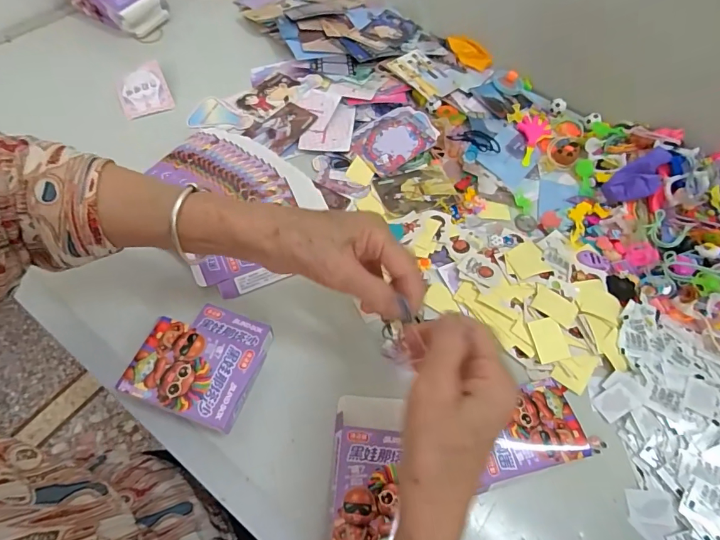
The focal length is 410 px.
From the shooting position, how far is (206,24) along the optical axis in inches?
27.10

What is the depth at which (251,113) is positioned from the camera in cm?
53.8

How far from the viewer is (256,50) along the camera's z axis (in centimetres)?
69.6

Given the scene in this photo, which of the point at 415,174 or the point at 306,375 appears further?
the point at 415,174

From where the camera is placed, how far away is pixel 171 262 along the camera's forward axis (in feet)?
1.399

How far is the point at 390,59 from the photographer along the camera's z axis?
0.564 m

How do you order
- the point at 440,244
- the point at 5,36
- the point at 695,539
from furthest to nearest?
the point at 5,36 → the point at 440,244 → the point at 695,539

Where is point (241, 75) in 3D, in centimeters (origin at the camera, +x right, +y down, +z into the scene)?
(-19.8, -32.7, 69.9)

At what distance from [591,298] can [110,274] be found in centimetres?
47.9

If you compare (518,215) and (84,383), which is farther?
(84,383)

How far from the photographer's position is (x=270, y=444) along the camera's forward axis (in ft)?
1.140

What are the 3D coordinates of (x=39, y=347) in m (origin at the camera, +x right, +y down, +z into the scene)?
(-0.776, 0.188, 1.007)

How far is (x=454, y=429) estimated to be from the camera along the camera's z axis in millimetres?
216

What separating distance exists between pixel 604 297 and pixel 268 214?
1.122 feet

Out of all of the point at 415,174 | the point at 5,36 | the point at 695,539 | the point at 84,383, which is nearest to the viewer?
the point at 695,539

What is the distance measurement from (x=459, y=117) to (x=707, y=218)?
29.9 centimetres

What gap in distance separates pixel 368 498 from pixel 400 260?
0.178 m

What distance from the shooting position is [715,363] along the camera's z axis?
1.243 feet

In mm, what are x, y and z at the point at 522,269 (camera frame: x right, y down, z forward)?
(167, 0, 426)

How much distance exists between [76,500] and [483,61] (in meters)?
0.670

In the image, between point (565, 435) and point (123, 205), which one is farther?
point (565, 435)

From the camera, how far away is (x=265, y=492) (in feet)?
1.073

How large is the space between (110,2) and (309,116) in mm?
329
